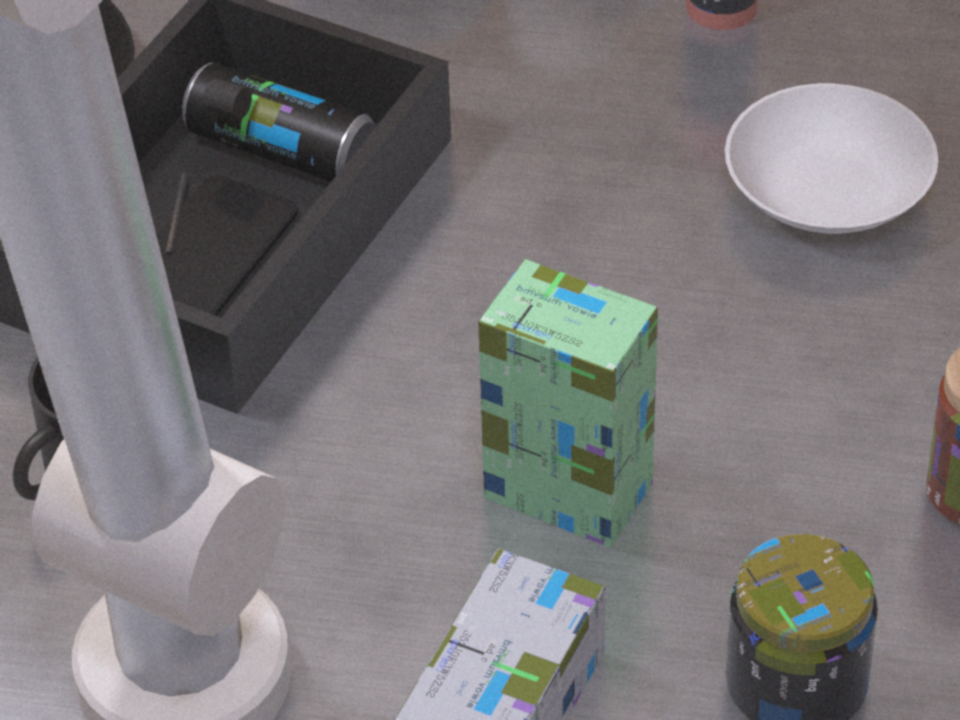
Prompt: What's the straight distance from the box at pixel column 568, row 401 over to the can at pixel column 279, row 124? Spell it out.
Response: forty centimetres

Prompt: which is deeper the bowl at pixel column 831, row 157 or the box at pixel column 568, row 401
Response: the bowl

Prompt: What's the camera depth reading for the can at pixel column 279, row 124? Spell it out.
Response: two hundred seven centimetres

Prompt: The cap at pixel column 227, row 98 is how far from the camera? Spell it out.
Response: two hundred six centimetres

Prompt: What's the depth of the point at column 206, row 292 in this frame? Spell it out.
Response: two hundred one centimetres

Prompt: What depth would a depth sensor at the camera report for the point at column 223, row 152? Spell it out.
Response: two hundred twelve centimetres

